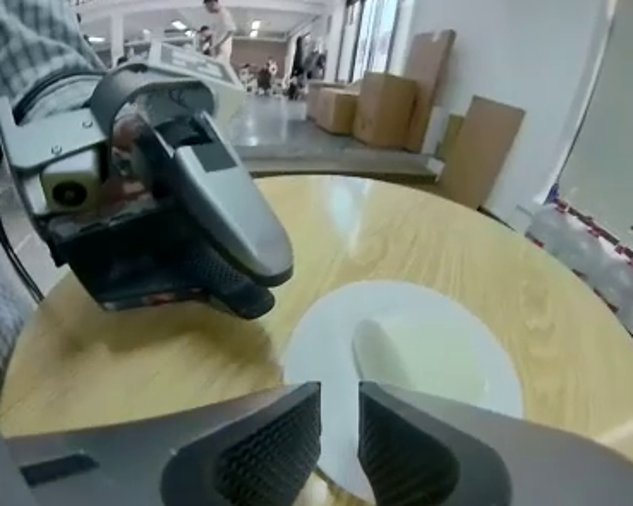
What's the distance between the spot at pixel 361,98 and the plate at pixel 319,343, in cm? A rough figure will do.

290 cm

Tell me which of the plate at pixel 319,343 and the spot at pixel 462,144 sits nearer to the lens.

The plate at pixel 319,343

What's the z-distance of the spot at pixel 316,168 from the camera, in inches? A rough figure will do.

82 in

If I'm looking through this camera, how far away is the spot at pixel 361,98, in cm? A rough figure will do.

248 cm

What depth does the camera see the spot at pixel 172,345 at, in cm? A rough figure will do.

14 cm

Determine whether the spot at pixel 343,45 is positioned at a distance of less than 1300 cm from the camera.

Yes

